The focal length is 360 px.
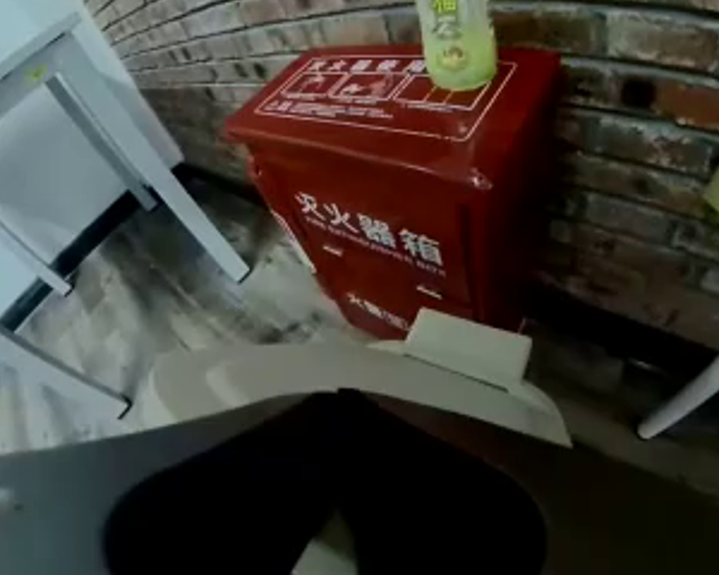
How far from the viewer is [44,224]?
114.1 centimetres

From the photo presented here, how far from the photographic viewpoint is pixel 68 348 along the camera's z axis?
1047mm

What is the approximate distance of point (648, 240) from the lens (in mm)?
399

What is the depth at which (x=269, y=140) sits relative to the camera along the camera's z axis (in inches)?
14.08

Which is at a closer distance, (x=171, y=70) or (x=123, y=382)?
(x=171, y=70)

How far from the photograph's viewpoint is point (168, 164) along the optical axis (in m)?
1.338

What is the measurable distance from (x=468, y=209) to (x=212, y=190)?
1297mm

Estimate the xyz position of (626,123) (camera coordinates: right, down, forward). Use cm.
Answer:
(27.9, -15.7, 30.0)

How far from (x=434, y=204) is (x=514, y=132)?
84 millimetres

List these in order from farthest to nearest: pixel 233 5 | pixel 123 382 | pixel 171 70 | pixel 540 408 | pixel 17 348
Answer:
pixel 123 382, pixel 171 70, pixel 17 348, pixel 233 5, pixel 540 408

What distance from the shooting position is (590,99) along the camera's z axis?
0.998 ft

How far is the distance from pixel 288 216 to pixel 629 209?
1.619 feet

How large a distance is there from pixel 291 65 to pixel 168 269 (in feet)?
3.006

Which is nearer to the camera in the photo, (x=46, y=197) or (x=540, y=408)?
(x=540, y=408)

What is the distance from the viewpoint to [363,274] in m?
0.531

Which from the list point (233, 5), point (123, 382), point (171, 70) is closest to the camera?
point (233, 5)

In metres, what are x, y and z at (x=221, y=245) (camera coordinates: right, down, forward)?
(-0.360, -0.103, 0.900)

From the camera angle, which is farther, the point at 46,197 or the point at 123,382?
the point at 46,197

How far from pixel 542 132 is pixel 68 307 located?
158.2 centimetres

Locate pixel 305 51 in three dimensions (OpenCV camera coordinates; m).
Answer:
(-0.077, -0.337, 0.444)

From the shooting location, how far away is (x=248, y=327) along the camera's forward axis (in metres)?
0.898

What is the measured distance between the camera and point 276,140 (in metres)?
0.349

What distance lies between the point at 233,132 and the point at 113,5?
84.8cm
